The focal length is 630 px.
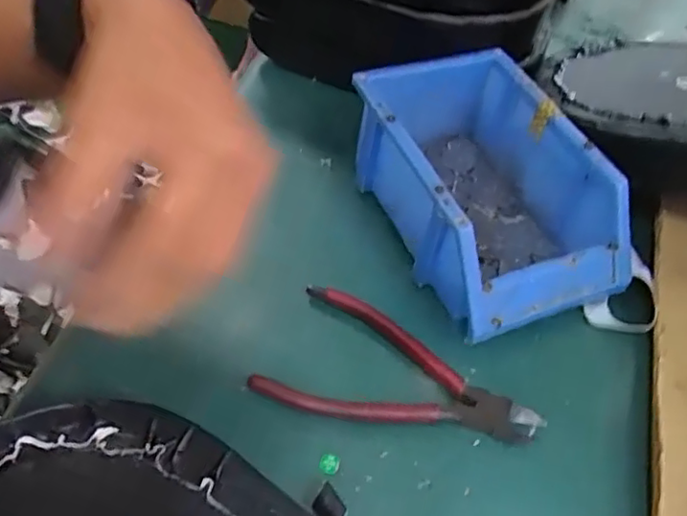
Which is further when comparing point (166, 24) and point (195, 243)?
point (166, 24)

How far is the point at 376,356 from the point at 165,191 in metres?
0.189

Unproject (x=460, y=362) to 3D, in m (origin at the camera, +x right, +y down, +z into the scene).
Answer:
(0.068, 0.060, 0.366)

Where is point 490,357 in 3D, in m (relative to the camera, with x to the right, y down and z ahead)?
(0.087, 0.059, 0.374)

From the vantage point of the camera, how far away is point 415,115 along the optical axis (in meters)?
0.455

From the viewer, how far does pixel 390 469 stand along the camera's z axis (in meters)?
0.326

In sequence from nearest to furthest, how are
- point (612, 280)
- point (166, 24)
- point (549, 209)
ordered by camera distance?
point (166, 24), point (612, 280), point (549, 209)

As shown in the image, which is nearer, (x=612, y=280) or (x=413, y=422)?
(x=413, y=422)

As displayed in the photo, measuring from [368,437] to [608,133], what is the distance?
0.245m

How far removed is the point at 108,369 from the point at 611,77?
1.395 ft

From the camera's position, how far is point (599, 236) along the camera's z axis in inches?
15.29

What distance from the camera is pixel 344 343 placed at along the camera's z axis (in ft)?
1.227

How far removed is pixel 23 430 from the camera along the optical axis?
0.266 metres

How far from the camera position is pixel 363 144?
431mm

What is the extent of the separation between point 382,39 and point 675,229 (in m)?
0.244

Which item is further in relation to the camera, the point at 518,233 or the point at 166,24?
the point at 518,233

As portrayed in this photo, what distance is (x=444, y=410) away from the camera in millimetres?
343

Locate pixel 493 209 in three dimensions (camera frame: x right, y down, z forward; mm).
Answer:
(106, -34, 445)

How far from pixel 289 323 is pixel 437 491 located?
4.93 inches

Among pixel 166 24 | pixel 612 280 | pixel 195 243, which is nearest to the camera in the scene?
pixel 195 243

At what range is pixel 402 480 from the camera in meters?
0.324

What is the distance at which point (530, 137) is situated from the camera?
1.404 feet

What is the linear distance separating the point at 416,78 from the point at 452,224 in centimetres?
13.2
